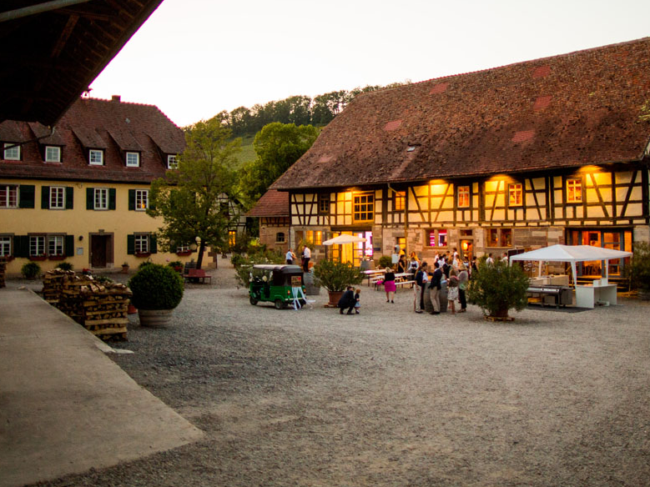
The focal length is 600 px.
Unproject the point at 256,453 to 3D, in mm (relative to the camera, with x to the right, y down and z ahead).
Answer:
(-644, 1979, 5821)

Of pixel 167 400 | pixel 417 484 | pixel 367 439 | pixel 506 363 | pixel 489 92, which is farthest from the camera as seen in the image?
pixel 489 92

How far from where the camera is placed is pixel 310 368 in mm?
9632

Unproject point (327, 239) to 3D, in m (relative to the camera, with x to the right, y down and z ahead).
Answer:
(0.14, -0.22, 32.14)

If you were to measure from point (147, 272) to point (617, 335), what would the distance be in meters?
10.4

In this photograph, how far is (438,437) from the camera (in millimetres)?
6320

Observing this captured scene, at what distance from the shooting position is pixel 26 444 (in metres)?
5.59

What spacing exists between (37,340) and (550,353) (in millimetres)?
8833

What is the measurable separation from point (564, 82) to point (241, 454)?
26.2 m

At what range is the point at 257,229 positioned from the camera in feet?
162

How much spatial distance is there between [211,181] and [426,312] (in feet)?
46.9

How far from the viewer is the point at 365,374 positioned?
9171mm

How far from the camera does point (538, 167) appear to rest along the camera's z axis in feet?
78.4

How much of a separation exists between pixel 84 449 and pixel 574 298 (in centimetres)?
1707

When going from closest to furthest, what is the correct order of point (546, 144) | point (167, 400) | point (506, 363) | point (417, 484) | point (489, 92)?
point (417, 484), point (167, 400), point (506, 363), point (546, 144), point (489, 92)

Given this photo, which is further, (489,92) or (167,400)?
(489,92)

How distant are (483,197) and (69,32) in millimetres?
21342

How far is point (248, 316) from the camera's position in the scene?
16010mm

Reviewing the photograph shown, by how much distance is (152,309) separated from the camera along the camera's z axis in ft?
44.8

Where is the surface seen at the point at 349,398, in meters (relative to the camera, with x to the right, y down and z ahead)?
(0.32, 1.99, 7.85)

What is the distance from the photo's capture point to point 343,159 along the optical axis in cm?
3269

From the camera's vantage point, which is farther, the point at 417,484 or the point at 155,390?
the point at 155,390

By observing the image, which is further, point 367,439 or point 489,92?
point 489,92
